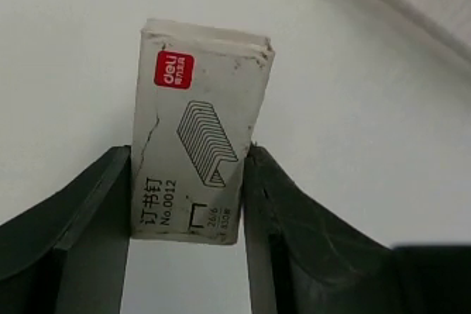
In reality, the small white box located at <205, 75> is 2.7 cm wide.
